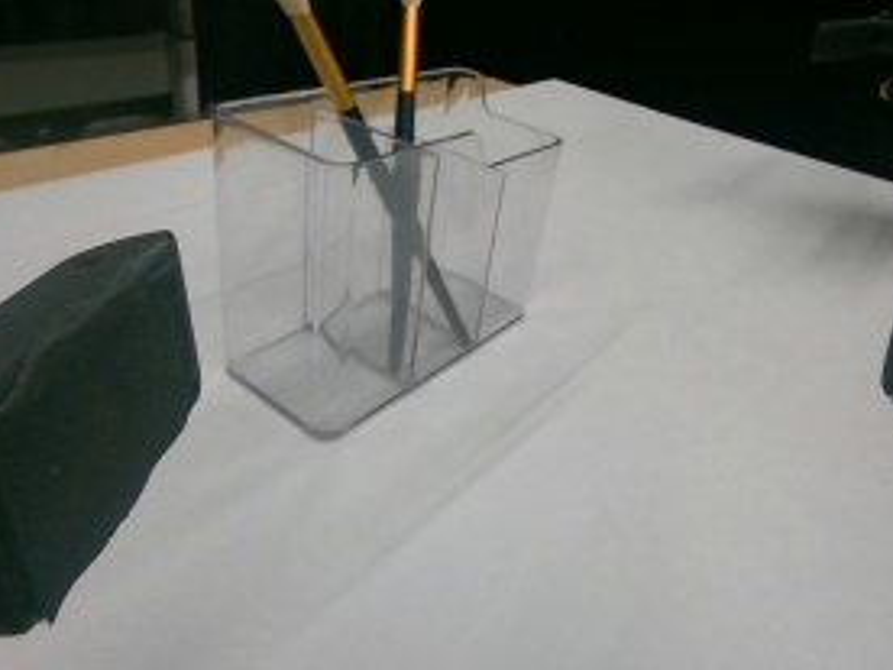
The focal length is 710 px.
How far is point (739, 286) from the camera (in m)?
0.40
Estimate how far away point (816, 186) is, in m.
0.58
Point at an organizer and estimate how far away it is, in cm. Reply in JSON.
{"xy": [380, 224], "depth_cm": 21.5}
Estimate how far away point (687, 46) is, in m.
1.09
